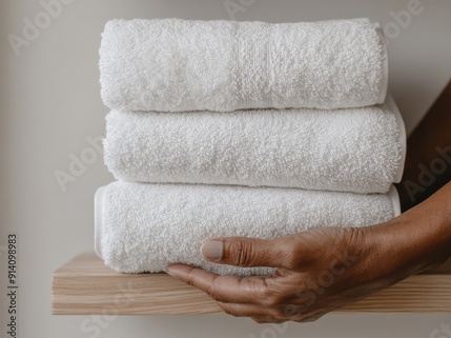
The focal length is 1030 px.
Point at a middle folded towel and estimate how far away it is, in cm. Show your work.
Pixel: (262, 147)
Endpoints: (104, 147), (403, 150)
Span in pixels = √((403 − 104)² + (150 − 147)²) = 299 px
Actual span ≈ 24.0 cm
Distance from the camera = focal length × actual span ÷ span in pixels = 1030 × 24.0 ÷ 299 = 82.7 cm
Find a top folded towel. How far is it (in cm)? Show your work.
Pixel: (241, 65)
Endpoints: (100, 65), (386, 65)
Span in pixels = 386 − 100 = 286 px
Actual span ≈ 22.8 cm
Distance from the camera = focal length × actual span ÷ span in pixels = 1030 × 22.8 ÷ 286 = 82.1 cm
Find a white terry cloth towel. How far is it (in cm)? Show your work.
Pixel: (211, 215)
Endpoints: (96, 230), (398, 204)
Span in pixels = √((398 − 96)² + (230 − 204)²) = 303 px
Actual span ≈ 24.7 cm
Distance from the camera = focal length × actual span ÷ span in pixels = 1030 × 24.7 ÷ 303 = 84.0 cm
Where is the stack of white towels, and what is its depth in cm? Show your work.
Pixel: (241, 135)
Endpoints: (106, 164), (392, 103)
Span in pixels = √((392 − 106)² + (164 − 103)²) = 292 px
Actual span ≈ 23.5 cm
Distance from the camera = focal length × actual span ÷ span in pixels = 1030 × 23.5 ÷ 292 = 82.9 cm
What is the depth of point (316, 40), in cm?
81.8
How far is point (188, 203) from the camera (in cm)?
84.0
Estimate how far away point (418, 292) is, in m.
0.86
